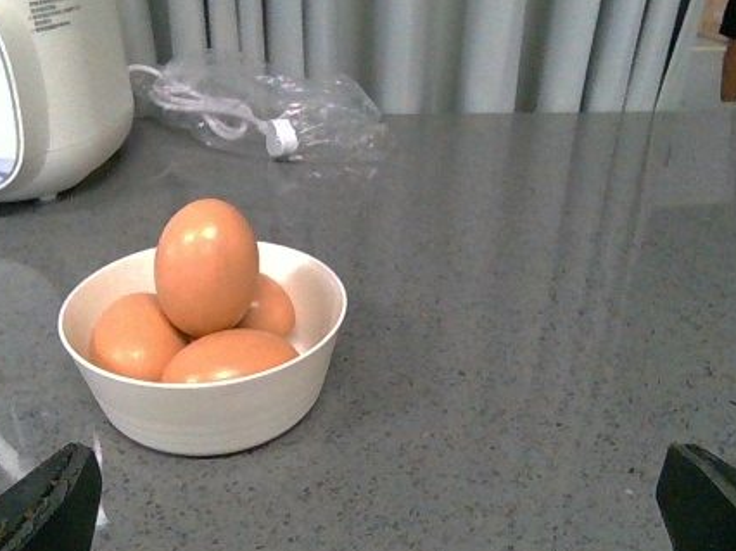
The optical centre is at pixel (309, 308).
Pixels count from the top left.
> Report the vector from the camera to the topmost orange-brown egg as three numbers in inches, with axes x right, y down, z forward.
(-1.5, -0.9, 10.4)
